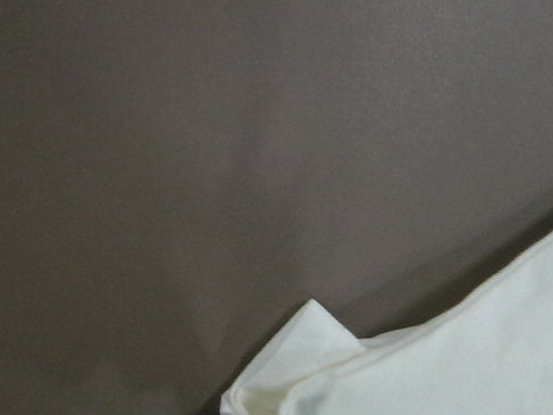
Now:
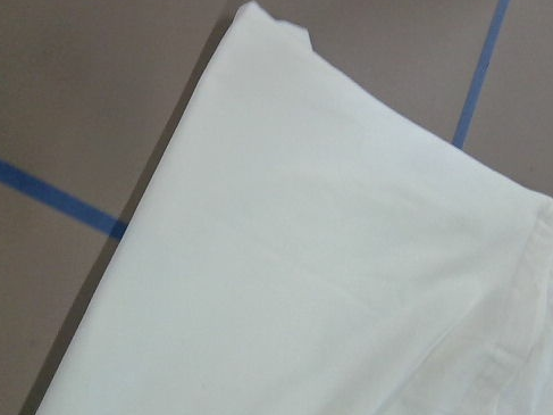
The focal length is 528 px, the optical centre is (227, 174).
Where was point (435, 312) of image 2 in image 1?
out of view
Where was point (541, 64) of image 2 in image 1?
out of view
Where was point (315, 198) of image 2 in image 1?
out of view
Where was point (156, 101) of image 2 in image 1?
out of view
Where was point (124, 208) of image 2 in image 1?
out of view
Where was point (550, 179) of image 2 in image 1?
out of view
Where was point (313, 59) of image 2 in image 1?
out of view
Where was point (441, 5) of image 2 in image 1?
out of view
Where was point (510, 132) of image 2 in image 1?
out of view
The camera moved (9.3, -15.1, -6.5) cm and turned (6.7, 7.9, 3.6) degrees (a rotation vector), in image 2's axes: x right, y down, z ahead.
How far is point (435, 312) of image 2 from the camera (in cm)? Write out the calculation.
Match in image 1: out of view, so can't triangulate
Depth: about 34.6 cm
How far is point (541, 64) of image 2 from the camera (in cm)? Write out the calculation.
Match in image 1: out of view, so can't triangulate
Depth: about 42.4 cm
